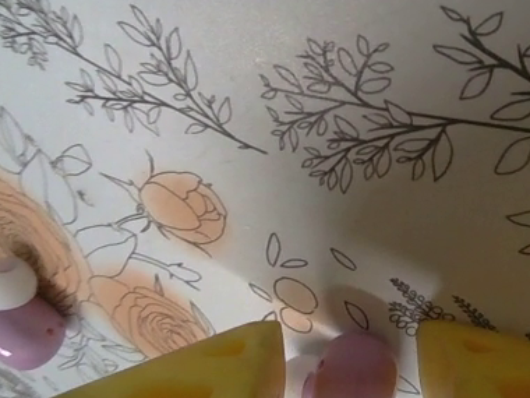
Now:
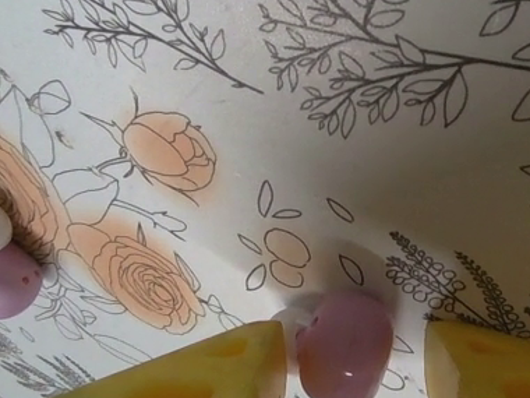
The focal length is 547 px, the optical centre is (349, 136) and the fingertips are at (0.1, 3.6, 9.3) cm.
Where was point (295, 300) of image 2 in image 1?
[305, 346]
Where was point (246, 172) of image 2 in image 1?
[254, 225]
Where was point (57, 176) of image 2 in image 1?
[80, 232]
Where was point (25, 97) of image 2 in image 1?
[50, 160]
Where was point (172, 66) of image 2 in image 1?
[183, 130]
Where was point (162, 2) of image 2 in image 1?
[173, 73]
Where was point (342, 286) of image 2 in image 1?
[348, 331]
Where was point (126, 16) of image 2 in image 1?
[141, 86]
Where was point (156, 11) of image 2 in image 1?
[168, 82]
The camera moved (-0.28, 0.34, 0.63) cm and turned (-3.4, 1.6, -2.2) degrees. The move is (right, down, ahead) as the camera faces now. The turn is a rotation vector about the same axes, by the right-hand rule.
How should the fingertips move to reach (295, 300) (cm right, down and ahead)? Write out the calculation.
Same point in image 1: (305, 346)
Lens distortion: small
Without the rotation = (305, 346) rotated by (3.4, -1.6, 2.2) degrees = (283, 308)
Parallax in x = 283 - 295 = -12 px
Pixels from centre = 283 - 349 = -66 px
Depth = (focal length * move right - pixels from centre * move ahead) / parallax = (547 * (-0.28) - (-66) * 0.63) / (-12) = (-153.16 - (-41.58)) / (-12) = -111.58 / (-12) = 9.3 cm
Right of the camera = (x - centre x) * depth / focal length = (295 - 349) * 9.3 / 547 = -0.9 cm
Down from the camera = (y - centre y) * depth / focal length = (300 - 136) * 9.3 / 547 = 2.8 cm
From the fingertips = (right, down, depth) - fingertips = (-0.9, 2.8, 9.3) - (0.1, 3.6, 9.3) = (-1.0, -0.8, 0.0) cm
Would the fingertips close on that exact spot? yes
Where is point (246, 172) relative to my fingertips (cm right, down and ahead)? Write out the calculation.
Same point in image 1: (254, 225)
Lens distortion: small
Without the rotation = (254, 225) rotated by (3.4, -1.6, 2.2) degrees = (236, 188)
Parallax in y = 188 - 172 = 16 px
Pixels from centre = 188 - 136 = 52 px
Depth = (focal length * move down - pixels from centre * move ahead) / parallax = (547 * 0.34 - 52 * 0.63) / 16 = (185.98 - 32.76) / 16 = 153.22 / 16 = 9.6 cm
Right of the camera = (x - centre x) * depth / focal length = (246 - 349) * 9.6 / 547 = -1.8 cm
Down from the camera = (y - centre y) * depth / focal length = (172 - 136) * 9.6 / 547 = 0.6 cm
From the fingertips = (right, down, depth) - fingertips = (-1.8, 0.6, 9.6) - (0.1, 3.6, 9.3) = (-1.9, -3.0, 0.3) cm
Would the fingertips close on that exact spot? no
